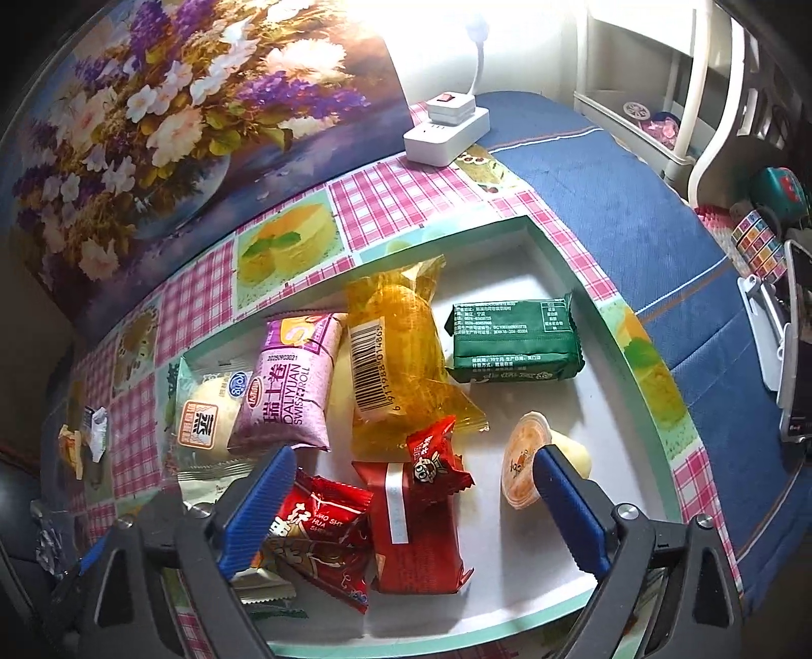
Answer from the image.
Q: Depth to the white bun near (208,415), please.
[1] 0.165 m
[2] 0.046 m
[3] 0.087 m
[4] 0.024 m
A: 1
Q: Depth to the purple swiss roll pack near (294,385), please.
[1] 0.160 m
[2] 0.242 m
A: 1
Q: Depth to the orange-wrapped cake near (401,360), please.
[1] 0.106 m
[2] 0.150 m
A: 2
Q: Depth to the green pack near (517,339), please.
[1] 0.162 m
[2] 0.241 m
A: 1
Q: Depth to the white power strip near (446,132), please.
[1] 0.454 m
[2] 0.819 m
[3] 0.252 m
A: 3
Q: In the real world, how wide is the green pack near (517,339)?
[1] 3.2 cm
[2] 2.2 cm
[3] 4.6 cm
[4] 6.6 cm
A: 3
